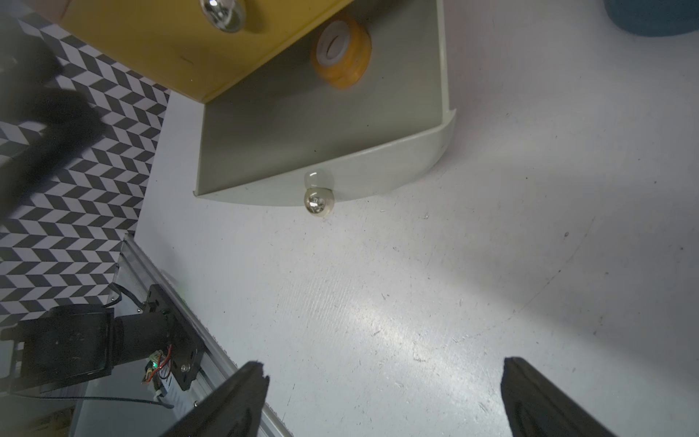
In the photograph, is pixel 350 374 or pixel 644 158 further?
pixel 350 374

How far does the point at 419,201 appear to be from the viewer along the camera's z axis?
20.4 centimetres

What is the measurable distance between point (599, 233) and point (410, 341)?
0.142m

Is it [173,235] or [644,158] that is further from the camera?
[173,235]

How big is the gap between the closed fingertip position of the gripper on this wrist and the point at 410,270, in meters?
0.115

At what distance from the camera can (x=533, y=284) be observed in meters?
0.161

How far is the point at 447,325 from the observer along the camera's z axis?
18.4 centimetres

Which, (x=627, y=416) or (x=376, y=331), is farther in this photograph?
(x=376, y=331)

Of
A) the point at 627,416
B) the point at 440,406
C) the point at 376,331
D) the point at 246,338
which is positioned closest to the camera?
the point at 627,416

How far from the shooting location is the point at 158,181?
46.7 centimetres

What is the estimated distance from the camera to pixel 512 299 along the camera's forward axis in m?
0.166

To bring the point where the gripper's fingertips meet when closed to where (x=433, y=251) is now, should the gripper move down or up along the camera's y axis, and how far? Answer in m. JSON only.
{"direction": "up", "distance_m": 0.033}

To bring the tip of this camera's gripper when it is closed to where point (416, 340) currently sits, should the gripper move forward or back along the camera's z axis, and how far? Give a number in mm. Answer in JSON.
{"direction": "forward", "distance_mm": 100}

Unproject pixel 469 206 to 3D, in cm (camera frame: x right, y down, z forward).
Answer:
(8.1, -1.4, 18.5)

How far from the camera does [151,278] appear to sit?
0.455m

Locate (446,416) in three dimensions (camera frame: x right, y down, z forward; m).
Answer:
(0.060, 0.129, 0.179)

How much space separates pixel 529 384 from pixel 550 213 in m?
0.125

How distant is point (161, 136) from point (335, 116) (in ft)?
1.494

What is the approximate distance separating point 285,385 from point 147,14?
0.958 feet

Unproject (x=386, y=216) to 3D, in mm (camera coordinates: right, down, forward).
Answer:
(21, -8, 218)

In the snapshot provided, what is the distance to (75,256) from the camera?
52.4cm

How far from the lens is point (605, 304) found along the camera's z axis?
0.143m

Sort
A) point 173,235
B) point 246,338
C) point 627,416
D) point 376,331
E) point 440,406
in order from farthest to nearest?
point 173,235, point 246,338, point 376,331, point 440,406, point 627,416

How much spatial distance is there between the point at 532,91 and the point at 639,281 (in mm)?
128

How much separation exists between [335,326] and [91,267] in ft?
2.183

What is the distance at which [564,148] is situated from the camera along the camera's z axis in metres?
0.161

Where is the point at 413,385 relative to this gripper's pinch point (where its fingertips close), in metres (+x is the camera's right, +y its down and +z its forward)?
(0.034, 0.066, 0.098)
